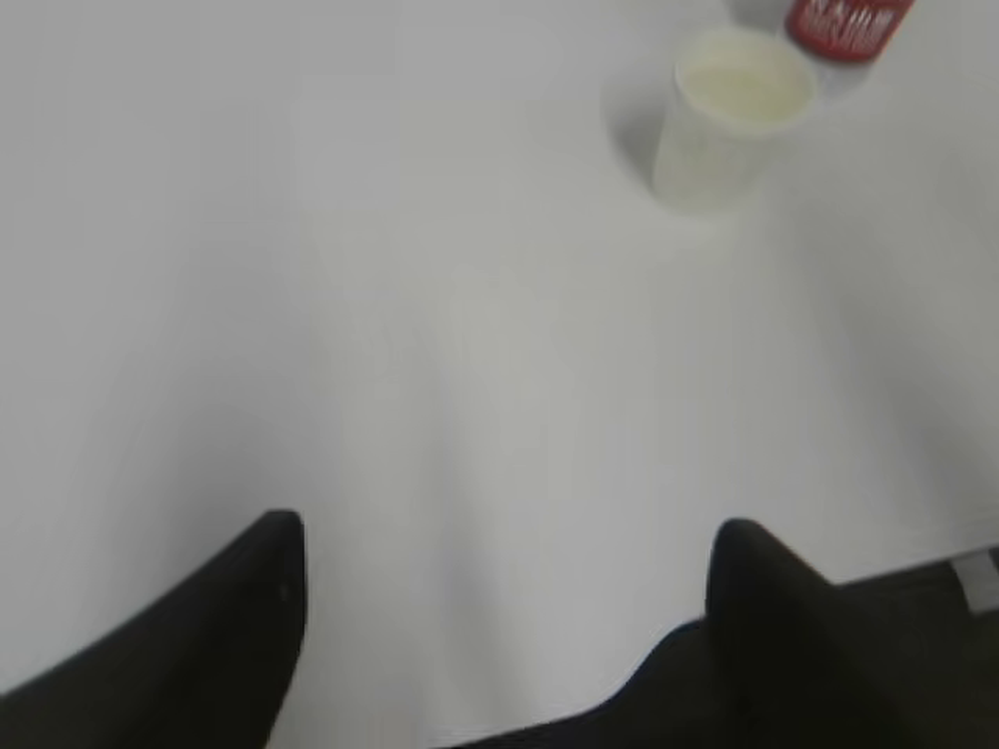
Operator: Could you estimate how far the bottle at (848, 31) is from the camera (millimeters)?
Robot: About 459 millimeters.
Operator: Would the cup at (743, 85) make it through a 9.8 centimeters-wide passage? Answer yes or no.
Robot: Yes.
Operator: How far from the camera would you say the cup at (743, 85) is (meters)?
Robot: About 0.395 meters.
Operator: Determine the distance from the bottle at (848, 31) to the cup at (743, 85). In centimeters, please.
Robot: About 11.7 centimeters.
